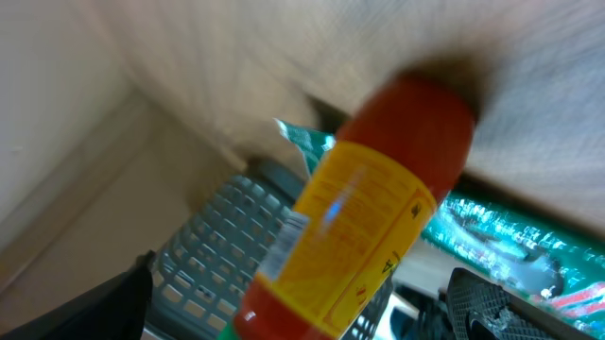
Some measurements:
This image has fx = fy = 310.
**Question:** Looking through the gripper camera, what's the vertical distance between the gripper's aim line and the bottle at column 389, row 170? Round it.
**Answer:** 2 cm up.

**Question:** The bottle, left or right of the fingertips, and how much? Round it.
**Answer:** 4 cm right.

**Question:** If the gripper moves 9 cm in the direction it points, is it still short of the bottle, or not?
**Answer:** No.

